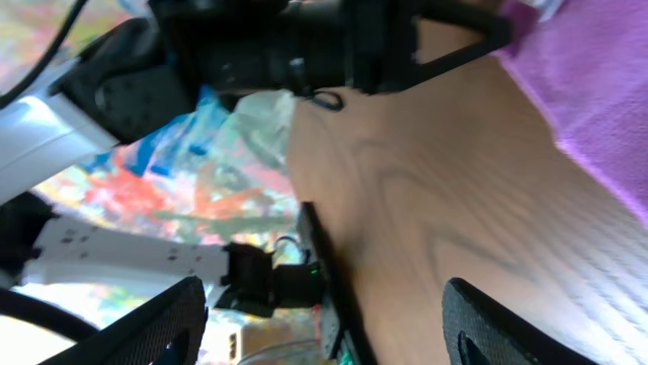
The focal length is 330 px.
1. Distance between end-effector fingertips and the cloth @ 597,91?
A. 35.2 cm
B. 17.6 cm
B. 17.6 cm
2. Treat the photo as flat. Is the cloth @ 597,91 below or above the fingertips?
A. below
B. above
B. above
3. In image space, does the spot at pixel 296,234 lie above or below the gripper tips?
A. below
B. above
B. above
